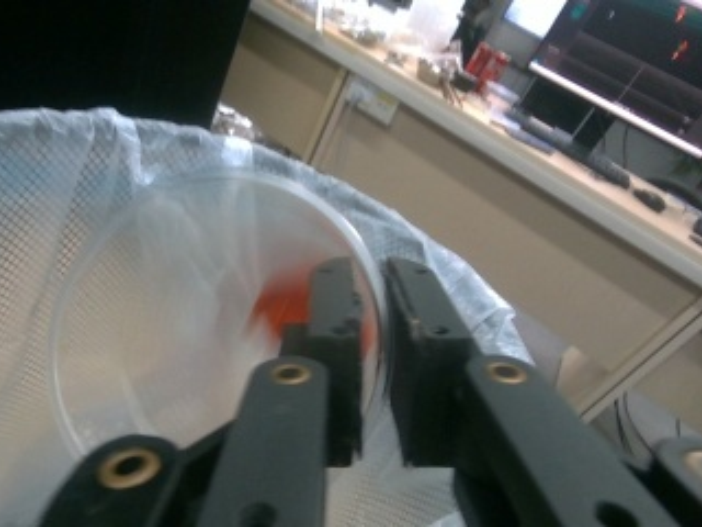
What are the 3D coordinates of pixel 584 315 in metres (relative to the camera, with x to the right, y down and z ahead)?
(0.634, 0.141, 1.334)

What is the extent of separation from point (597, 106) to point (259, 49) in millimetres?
1020

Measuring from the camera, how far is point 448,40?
1.515 m

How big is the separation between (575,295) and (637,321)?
0.514ft

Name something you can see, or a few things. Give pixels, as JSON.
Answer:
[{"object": "clear round dish", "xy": [189, 319]}]

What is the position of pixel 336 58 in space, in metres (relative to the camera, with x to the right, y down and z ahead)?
(-0.041, -0.569, 1.320)

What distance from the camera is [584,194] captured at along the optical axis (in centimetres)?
120.8

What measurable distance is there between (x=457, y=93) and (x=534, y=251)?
19.32 inches

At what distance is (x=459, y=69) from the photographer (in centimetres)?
146.7

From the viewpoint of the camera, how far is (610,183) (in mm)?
1348

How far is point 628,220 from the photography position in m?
1.188

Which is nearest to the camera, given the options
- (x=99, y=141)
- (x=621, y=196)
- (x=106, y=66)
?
(x=99, y=141)

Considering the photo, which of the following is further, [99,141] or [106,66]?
[106,66]

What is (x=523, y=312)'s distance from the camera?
1409 millimetres

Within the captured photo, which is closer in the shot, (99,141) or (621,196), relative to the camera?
(99,141)

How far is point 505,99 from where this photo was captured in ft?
4.898

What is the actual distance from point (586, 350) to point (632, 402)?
1.604ft

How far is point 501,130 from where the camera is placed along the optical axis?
1.259 metres
